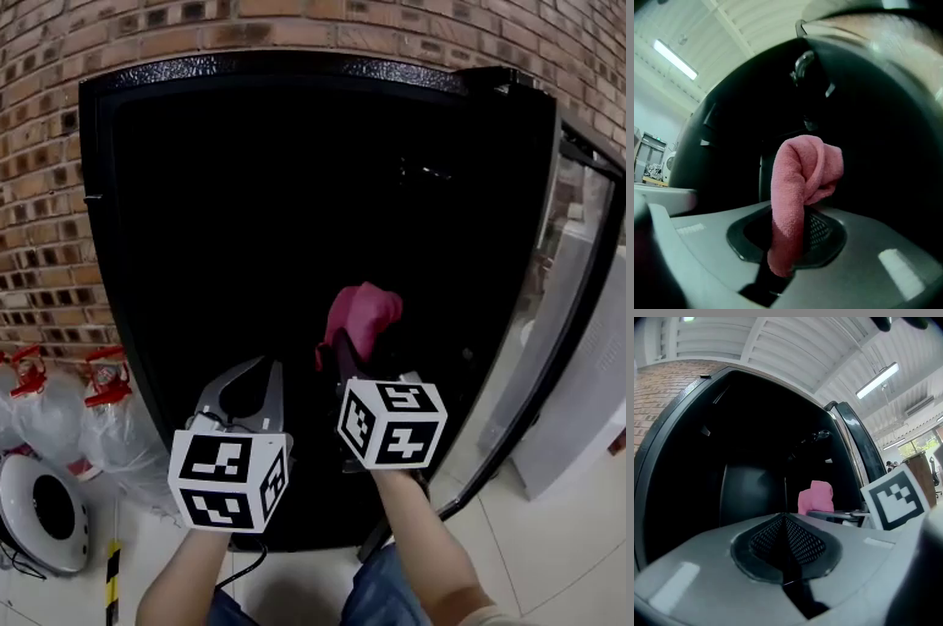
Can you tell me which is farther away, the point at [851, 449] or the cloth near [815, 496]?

The point at [851, 449].

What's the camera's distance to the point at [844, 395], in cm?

159 cm.

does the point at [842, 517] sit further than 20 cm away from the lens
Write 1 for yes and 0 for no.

0

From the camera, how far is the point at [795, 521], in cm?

9 cm.

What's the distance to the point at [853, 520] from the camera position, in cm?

10 cm.

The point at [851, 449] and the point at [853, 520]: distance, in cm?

19 cm.

